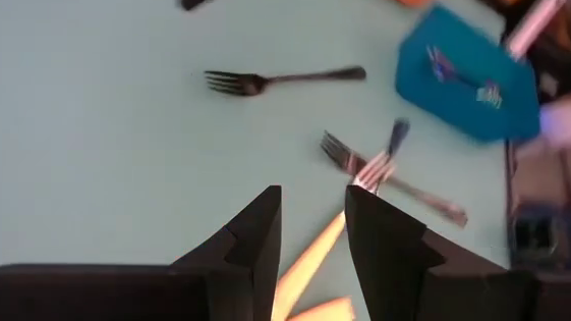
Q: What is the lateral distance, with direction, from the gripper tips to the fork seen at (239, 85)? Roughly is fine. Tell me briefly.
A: Estimate: 5 centimeters to the left.
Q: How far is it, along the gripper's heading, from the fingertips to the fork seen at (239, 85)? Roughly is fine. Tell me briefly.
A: Roughly 23 centimeters.
